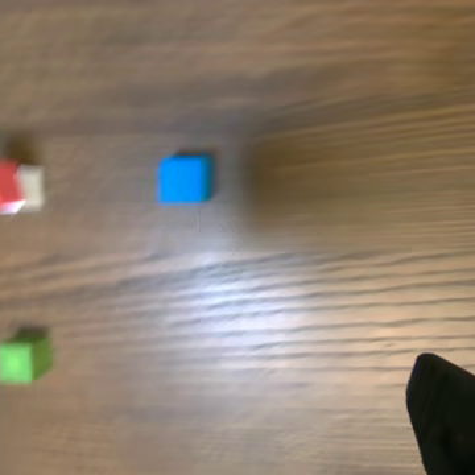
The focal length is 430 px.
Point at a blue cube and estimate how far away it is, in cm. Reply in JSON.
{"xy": [184, 178], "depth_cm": 25.0}
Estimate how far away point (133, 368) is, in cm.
30.0
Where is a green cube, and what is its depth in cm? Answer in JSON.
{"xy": [23, 356], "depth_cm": 28.7}
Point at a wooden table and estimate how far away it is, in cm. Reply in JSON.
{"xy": [465, 238], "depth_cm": 24.7}
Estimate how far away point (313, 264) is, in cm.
26.6
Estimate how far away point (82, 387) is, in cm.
31.0
